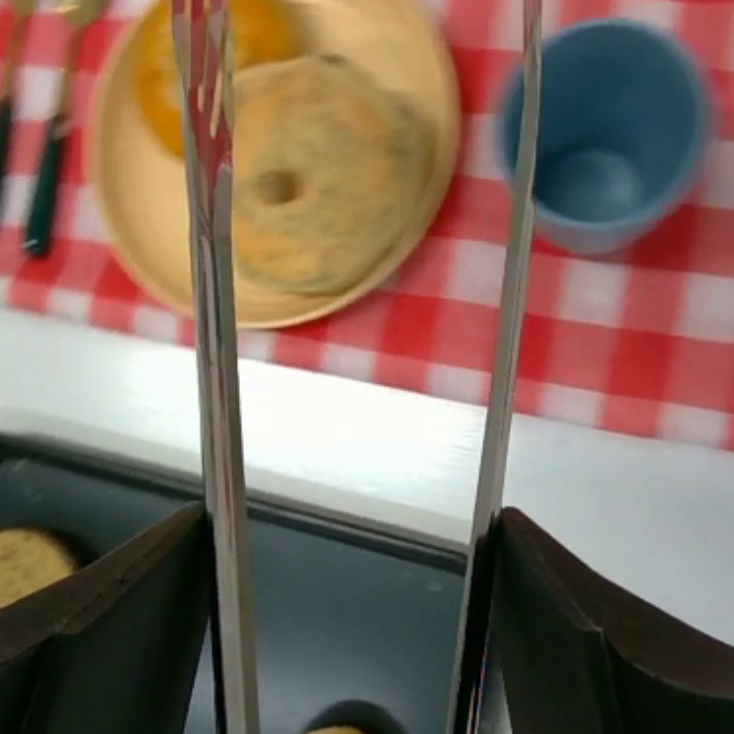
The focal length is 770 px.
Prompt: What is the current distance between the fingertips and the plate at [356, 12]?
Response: ~34.1 centimeters

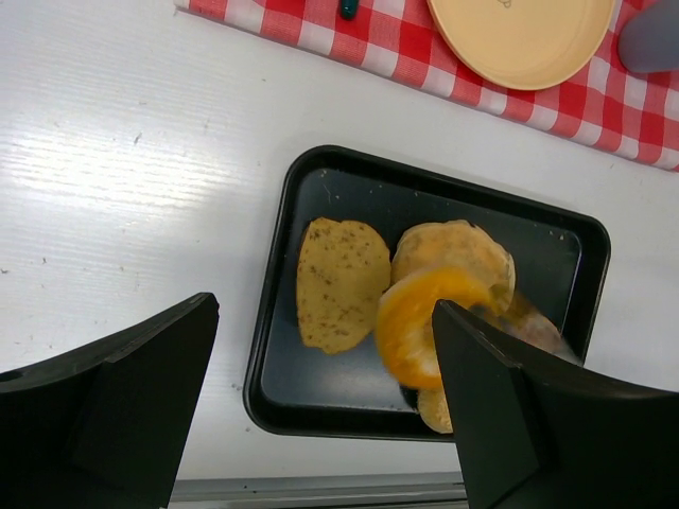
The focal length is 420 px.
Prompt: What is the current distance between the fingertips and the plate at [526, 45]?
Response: ~35.9 centimeters

